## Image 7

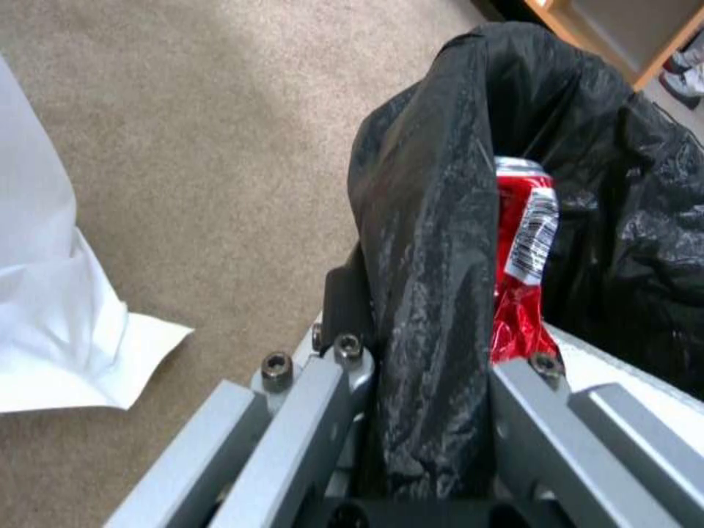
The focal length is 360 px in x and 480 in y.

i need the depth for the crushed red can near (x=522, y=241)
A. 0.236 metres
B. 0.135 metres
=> B.
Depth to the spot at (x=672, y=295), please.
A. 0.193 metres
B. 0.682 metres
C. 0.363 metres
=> A.
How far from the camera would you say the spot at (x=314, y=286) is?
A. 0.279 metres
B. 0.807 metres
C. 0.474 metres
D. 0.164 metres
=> C.
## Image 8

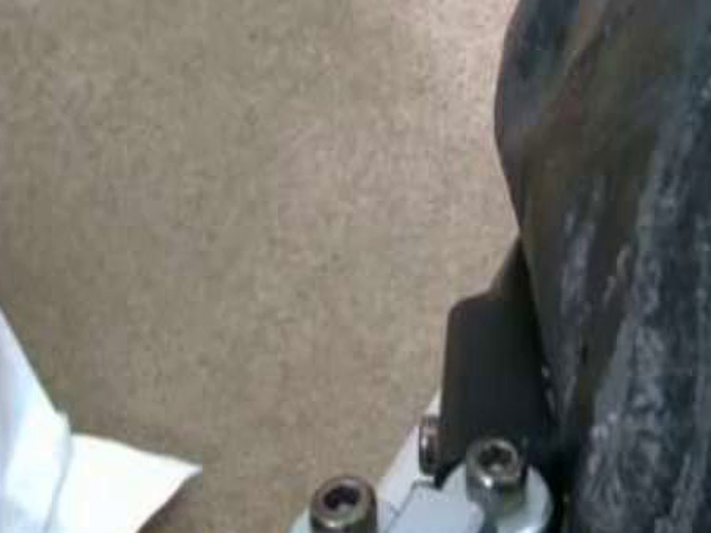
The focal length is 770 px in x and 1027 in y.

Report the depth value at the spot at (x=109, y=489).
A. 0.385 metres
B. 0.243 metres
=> A.
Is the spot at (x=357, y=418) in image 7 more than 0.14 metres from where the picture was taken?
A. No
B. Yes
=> A.
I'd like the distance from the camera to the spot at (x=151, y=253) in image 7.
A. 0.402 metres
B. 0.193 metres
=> A.
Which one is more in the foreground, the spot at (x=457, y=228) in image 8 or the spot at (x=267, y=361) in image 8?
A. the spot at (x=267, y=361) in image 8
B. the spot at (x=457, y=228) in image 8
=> A.
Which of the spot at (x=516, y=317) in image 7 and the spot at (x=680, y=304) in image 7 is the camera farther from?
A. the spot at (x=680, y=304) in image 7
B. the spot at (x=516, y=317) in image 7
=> A.
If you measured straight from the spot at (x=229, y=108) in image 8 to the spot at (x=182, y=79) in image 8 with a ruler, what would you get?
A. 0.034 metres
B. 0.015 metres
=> A.
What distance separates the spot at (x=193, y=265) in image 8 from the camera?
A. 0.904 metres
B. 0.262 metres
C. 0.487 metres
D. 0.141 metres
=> C.
